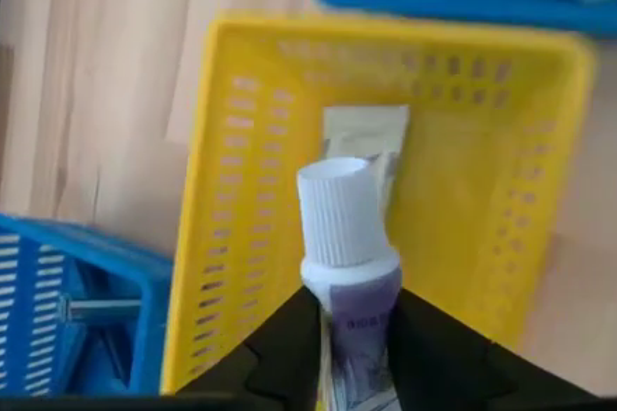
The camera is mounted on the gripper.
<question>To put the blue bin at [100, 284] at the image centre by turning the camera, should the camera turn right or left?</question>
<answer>left</answer>
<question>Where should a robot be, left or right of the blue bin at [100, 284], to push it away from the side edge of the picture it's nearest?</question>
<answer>left</answer>
